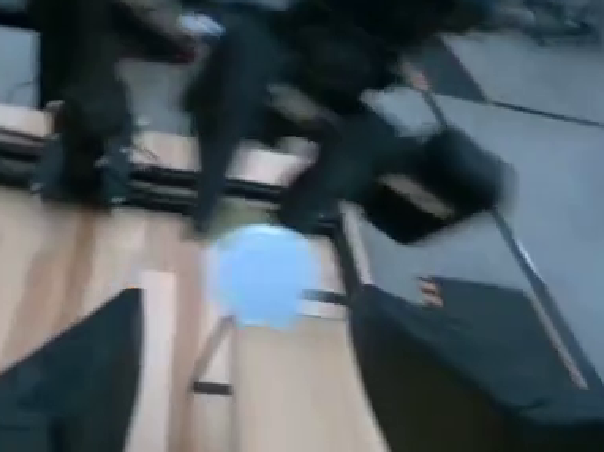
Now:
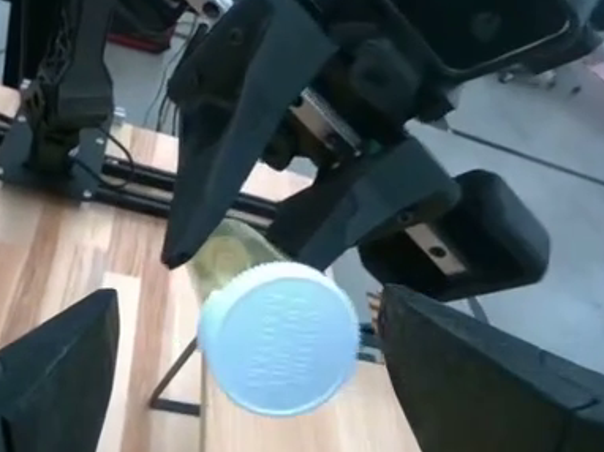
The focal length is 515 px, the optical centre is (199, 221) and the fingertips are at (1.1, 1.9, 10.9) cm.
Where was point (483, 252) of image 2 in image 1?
[452, 191]
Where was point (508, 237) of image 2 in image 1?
[463, 175]
